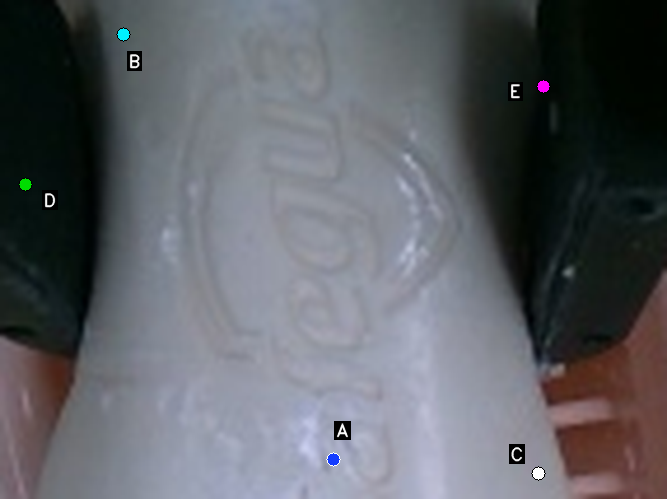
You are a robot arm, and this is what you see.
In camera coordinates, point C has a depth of seventy-eight millimetres.
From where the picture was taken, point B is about seventy-five millimetres away.
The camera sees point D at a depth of seventy-four millimetres.
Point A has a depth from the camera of seventy millimetres.
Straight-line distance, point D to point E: thirty-eight millimetres.
